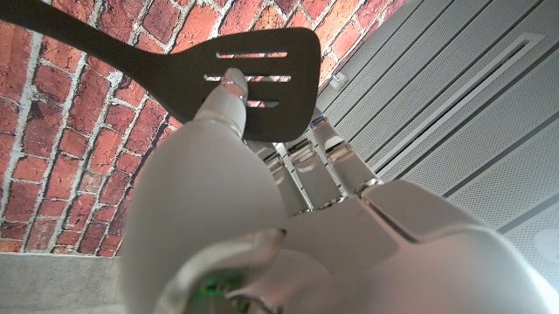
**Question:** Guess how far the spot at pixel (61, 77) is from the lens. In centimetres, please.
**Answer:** About 48.0 cm.

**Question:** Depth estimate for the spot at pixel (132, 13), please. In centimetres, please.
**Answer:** Close to 44.3 cm.

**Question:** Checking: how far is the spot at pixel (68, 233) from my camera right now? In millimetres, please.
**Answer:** Close to 776 mm.

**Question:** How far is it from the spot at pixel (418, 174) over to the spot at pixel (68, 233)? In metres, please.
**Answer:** About 1.770 m, straight-line.

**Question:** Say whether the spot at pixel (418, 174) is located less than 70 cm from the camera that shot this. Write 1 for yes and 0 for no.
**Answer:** 0

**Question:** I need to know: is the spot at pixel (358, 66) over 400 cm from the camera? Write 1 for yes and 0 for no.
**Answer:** 0

